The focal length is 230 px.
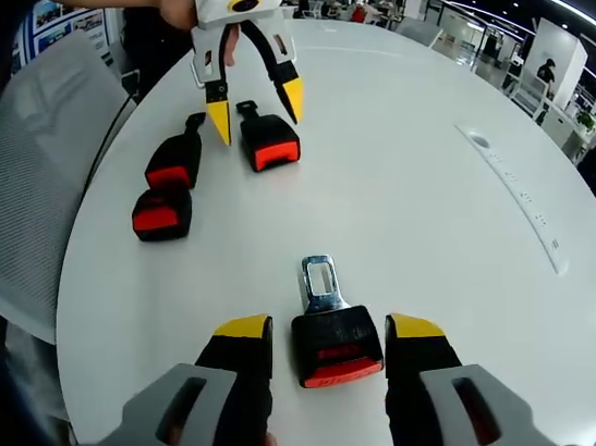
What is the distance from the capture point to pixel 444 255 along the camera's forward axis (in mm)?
173

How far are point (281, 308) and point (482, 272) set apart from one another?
0.183m

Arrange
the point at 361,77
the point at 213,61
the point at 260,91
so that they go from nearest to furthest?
the point at 213,61 → the point at 260,91 → the point at 361,77

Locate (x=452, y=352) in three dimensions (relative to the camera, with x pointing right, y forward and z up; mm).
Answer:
(56, 61, -49)

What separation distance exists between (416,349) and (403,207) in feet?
0.517

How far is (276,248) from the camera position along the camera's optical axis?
17.4cm

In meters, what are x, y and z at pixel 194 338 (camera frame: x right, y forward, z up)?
(-0.072, 0.131, -0.078)

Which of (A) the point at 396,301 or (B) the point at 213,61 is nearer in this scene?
(A) the point at 396,301

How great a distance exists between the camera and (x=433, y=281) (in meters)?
0.159

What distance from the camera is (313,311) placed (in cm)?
14.3

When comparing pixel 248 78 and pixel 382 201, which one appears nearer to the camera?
pixel 382 201

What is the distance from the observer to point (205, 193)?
204 mm

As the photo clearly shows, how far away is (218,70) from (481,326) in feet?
1.088

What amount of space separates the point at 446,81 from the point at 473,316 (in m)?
0.615

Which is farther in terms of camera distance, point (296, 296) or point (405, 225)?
point (405, 225)

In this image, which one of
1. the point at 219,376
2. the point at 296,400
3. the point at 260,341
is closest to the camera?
the point at 219,376

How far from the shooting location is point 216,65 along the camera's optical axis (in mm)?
175

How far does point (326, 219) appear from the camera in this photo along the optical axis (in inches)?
7.54

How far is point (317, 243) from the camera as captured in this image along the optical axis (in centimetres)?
17.8

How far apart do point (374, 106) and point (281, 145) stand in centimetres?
20.8

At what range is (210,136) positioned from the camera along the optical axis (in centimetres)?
25.8

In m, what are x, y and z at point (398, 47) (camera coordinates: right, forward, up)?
(0.343, 0.595, 0.640)

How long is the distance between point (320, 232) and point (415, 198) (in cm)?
10.7
